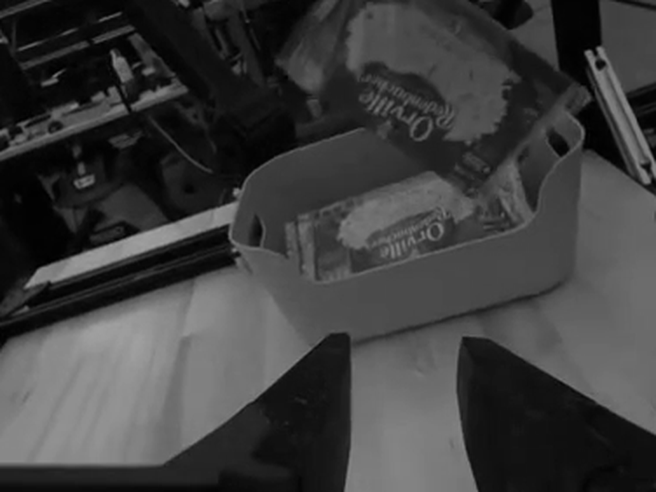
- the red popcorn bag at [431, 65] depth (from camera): 13.7 inches
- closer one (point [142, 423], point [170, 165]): Point [142, 423]
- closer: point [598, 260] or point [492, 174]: Point [492, 174]
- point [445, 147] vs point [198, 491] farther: Point [445, 147]
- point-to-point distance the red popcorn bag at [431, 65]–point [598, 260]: 8.8 inches
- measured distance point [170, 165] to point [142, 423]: 114.4 inches
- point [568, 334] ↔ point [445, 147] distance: 6.3 inches
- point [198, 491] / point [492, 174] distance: 14.5 inches
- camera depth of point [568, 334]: 15.4 inches
